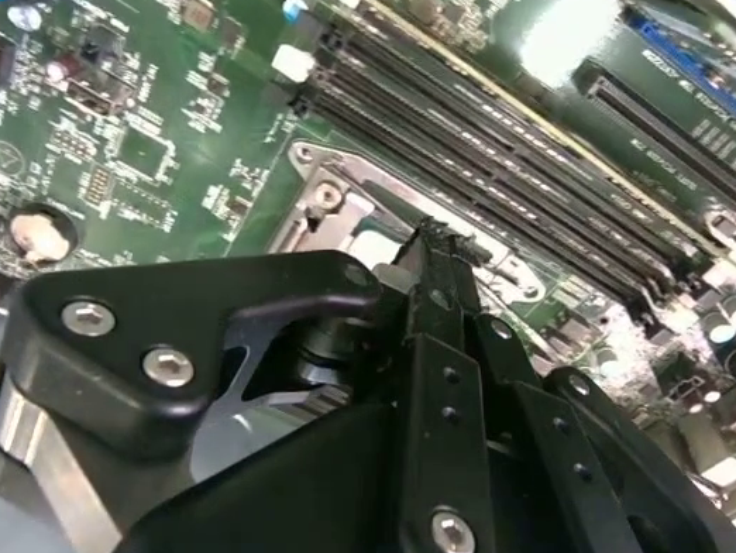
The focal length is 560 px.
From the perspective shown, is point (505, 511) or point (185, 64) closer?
point (505, 511)

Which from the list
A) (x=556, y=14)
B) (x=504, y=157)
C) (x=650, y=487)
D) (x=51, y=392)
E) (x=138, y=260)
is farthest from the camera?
(x=138, y=260)

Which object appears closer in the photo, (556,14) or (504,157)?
(556,14)

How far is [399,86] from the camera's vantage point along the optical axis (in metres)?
0.16

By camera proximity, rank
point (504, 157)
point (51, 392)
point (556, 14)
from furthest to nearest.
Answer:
1. point (504, 157)
2. point (556, 14)
3. point (51, 392)

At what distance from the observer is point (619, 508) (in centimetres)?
7.7

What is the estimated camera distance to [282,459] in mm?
71

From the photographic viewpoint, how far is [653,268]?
0.620 ft

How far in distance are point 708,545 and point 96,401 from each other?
8.9cm

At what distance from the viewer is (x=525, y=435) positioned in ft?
0.29

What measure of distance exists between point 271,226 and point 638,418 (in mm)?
170

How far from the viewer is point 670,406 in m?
0.23

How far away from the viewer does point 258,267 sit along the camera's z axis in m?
0.10

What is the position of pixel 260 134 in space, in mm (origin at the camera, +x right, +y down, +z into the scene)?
(-34, -45, 180)

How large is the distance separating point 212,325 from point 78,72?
12.5 cm

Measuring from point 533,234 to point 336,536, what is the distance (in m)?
0.14

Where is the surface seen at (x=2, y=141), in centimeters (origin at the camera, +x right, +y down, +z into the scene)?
(-12.1, -4.5, 19.1)

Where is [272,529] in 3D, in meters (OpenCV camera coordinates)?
(-0.010, 0.028, 0.061)

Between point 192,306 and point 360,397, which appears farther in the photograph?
point 360,397

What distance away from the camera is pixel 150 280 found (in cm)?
8.3

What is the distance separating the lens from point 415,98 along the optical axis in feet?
0.55

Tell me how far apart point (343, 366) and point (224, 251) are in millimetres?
112

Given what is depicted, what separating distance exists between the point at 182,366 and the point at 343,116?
0.12 meters
